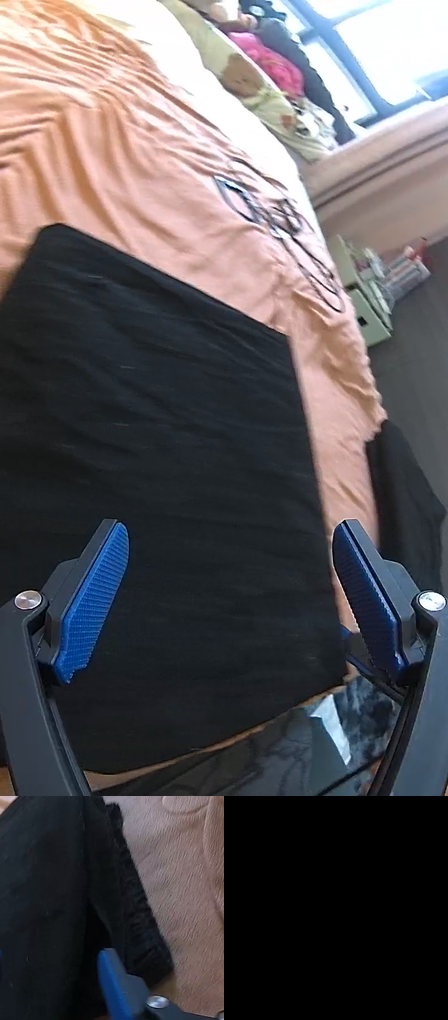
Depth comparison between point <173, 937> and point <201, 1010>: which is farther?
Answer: Point <173, 937>
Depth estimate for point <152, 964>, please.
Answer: 0.158m
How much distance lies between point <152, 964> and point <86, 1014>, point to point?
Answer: 0.049m
